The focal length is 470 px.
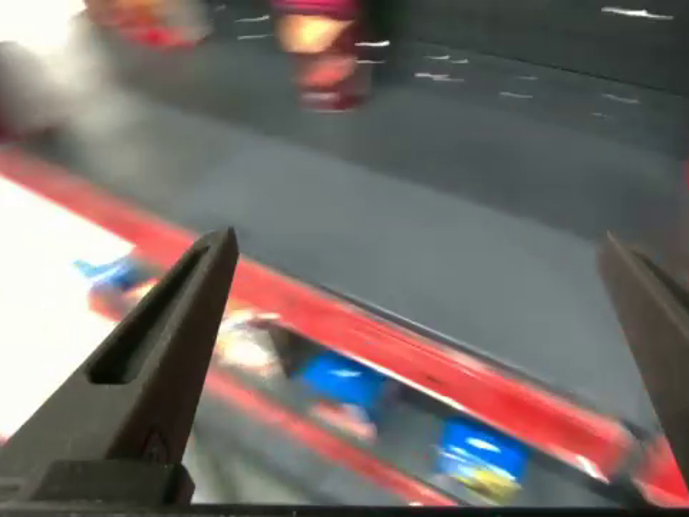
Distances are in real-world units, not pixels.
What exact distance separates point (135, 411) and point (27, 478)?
15 millimetres

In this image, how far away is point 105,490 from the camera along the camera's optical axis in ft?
0.21

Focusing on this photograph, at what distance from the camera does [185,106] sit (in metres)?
0.54

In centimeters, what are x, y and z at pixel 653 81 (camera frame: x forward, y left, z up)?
(46.4, -32.7, 18.8)

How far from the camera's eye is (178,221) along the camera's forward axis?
433 mm

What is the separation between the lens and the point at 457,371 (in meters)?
0.32

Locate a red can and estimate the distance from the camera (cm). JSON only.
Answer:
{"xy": [322, 46], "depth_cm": 46.6}

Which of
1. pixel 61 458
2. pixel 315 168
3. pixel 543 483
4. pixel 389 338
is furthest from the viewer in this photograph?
pixel 543 483

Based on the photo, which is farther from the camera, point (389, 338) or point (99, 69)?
point (99, 69)

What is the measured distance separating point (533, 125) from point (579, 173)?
2.94 inches

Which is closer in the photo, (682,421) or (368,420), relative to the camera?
(682,421)

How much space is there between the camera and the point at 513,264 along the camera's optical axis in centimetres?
35.1

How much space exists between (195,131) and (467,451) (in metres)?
0.46

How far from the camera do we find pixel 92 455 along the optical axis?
68mm

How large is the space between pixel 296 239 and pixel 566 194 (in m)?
0.23

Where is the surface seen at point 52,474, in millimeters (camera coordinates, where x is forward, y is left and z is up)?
(64, 38, -28)

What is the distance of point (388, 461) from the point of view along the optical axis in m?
0.61

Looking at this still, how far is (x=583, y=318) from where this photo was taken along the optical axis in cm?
31.5
